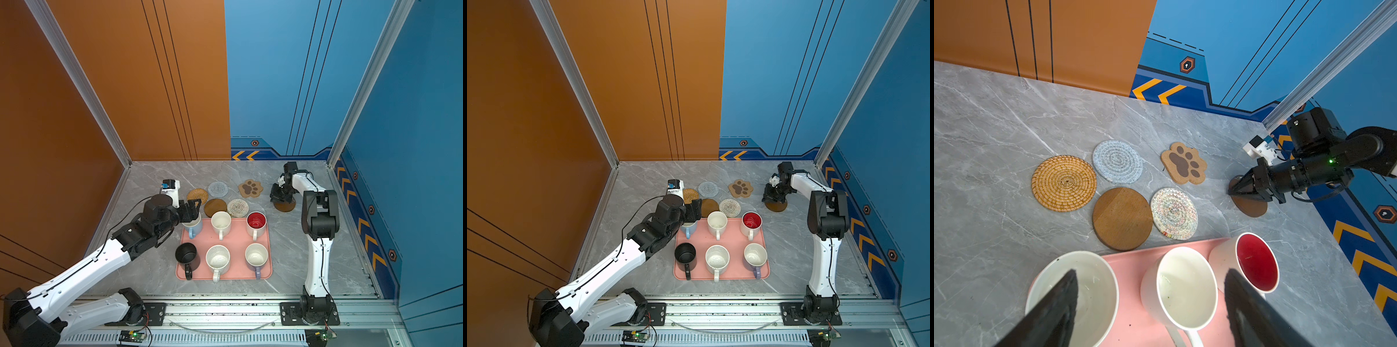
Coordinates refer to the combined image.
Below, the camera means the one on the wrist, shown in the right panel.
Operator: Looking down from my wrist, is the plain white cup at pixel (x=1181, y=289) off to my left? Answer yes or no.
Robot: No
Operator: In the picture from the camera on the wrist, what's the up/down difference between the plain white cup at pixel (x=1181, y=289) and the gripper's direction line in cm? A rough figure will do. Count up as positive.
Robot: -19
Operator: Could you estimate how far the plain white cup at pixel (x=1181, y=289) is from the camera in cm? A rough figure will do.
Robot: 29
